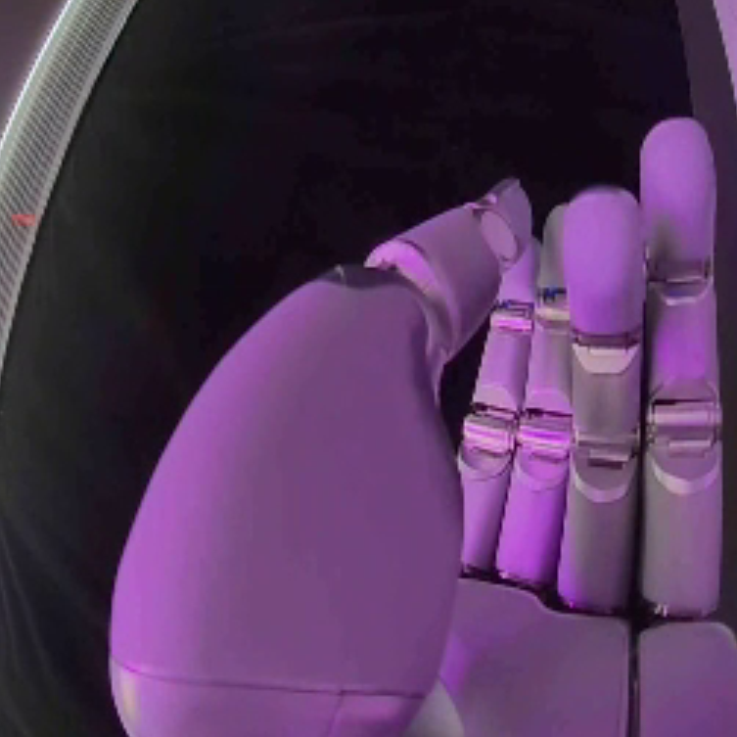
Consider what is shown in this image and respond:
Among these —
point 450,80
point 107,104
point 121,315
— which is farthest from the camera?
point 107,104

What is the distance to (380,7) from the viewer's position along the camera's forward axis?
77.4cm

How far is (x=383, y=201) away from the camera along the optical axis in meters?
0.695

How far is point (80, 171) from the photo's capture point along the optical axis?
3.439 feet

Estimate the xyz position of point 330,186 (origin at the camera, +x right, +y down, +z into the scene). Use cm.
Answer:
(-7.7, -27.8, 73.6)

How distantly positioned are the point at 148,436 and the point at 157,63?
917mm

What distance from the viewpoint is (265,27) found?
2.891 feet

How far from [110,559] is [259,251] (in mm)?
662

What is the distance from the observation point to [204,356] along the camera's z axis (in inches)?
30.63

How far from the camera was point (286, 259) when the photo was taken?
29.28 inches

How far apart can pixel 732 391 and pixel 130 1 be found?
1.950 m

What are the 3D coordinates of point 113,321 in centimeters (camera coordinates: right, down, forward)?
(-63.3, -8.5, 88.2)

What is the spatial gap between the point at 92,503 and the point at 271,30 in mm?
1036

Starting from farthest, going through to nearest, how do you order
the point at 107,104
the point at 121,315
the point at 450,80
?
1. the point at 107,104
2. the point at 121,315
3. the point at 450,80

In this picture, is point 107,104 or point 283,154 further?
point 107,104

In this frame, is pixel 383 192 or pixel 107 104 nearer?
pixel 383 192

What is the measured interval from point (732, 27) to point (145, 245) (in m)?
1.079

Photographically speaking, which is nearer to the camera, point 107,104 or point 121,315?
point 121,315

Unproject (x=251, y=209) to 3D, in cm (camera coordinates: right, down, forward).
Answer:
(-24.8, -26.0, 79.1)

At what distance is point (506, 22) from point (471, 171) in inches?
12.41

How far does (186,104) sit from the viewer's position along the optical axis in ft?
3.041

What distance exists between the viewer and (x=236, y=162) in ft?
2.715

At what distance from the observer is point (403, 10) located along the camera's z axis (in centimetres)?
75.2
